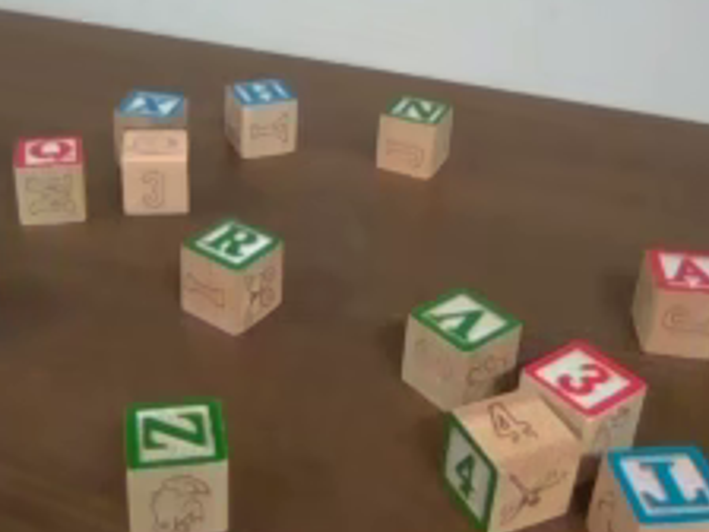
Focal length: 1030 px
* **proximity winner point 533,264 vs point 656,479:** point 656,479
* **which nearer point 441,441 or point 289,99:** point 441,441
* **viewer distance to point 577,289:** 17.9 in
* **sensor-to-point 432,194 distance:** 20.2 in
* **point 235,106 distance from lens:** 20.5 in
